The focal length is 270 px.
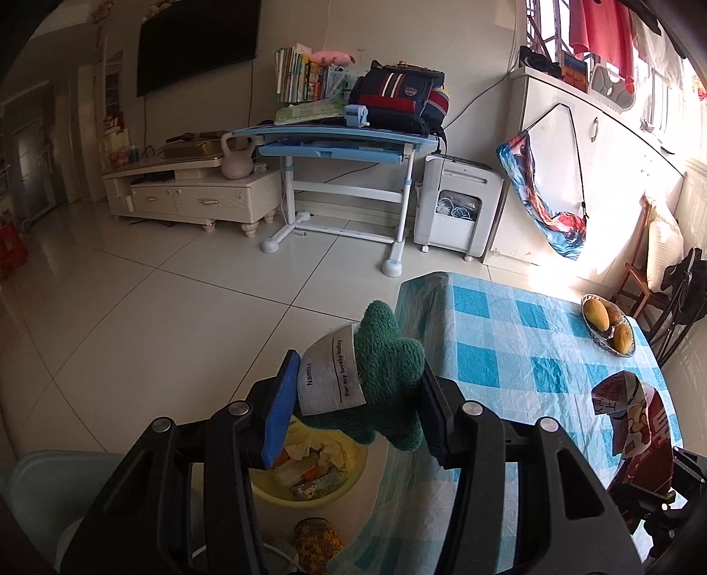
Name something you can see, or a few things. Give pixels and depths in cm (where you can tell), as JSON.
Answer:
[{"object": "white cabinet", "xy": [459, 208], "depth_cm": 114.5}, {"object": "blue desk", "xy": [331, 137]}, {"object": "backpack", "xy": [397, 97], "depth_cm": 74.5}, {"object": "yellow basin", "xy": [309, 477], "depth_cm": 46.1}, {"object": "tiled floor", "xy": [176, 300], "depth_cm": 94.8}]

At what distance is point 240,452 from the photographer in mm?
60

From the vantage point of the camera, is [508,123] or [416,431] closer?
[416,431]

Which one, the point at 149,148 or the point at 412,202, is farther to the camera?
the point at 149,148

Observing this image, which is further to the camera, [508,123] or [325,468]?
[508,123]

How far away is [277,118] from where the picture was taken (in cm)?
92.5

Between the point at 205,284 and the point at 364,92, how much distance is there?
983mm

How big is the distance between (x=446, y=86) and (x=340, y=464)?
4.935 feet

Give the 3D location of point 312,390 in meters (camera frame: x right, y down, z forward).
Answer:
(-0.016, 0.042, 0.105)

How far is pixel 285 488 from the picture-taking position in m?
0.441

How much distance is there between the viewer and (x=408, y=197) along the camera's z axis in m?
1.178

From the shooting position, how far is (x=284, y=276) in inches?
43.77

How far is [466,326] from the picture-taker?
0.330 m

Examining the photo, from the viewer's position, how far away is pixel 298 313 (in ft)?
3.098

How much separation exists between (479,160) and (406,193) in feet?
1.506

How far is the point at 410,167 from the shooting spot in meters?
1.089

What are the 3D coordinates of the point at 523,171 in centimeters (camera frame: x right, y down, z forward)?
(71.4, -48.2, 89.4)
